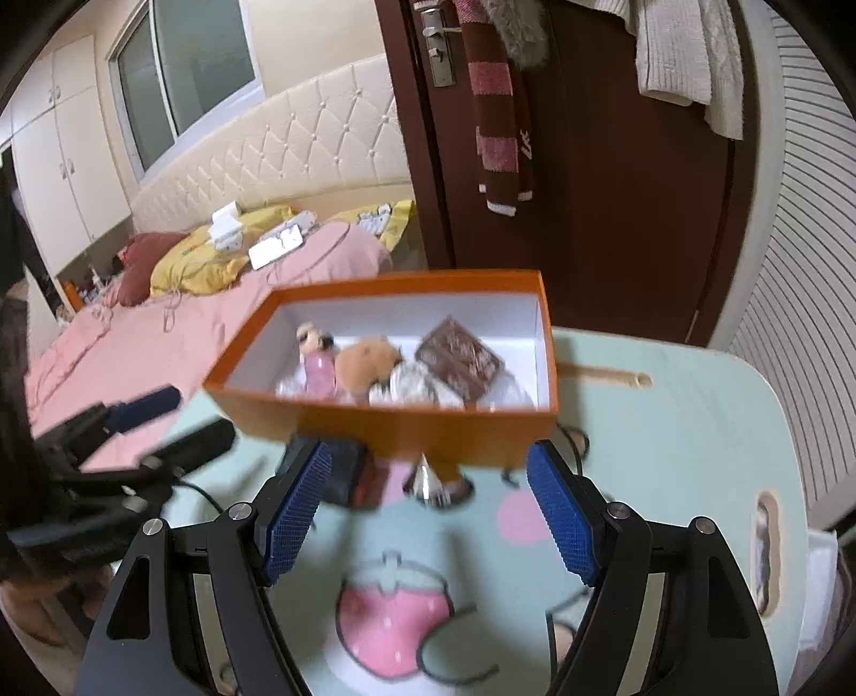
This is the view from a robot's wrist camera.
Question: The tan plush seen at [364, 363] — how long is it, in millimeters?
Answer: It measures roughly 51 mm.

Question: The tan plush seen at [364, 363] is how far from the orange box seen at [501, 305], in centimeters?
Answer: Roughly 11.3 cm in a straight line.

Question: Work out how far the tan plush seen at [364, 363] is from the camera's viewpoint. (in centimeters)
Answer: Roughly 23.7 cm from the viewpoint.

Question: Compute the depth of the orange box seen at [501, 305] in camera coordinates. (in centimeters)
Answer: 24.8 cm, roughly.

